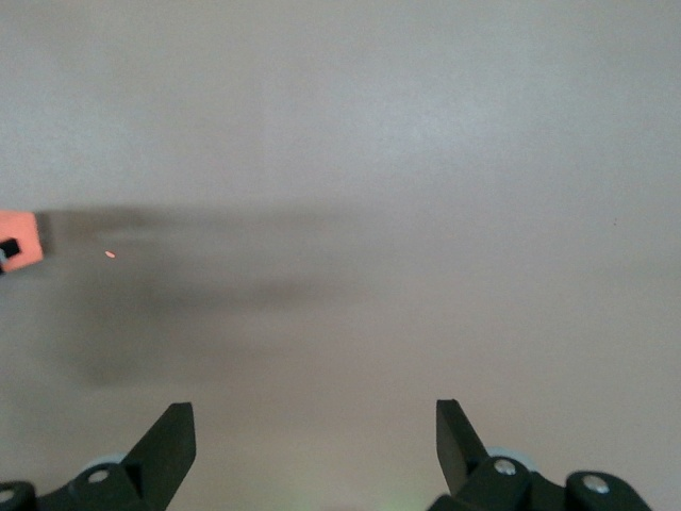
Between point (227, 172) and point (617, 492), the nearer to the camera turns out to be point (617, 492).
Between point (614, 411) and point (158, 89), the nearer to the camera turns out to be point (158, 89).
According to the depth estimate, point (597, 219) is 55 cm from the camera.
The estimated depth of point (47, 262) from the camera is 59 cm.
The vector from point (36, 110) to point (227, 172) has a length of 27 cm.
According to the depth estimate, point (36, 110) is 54 cm from the camera.
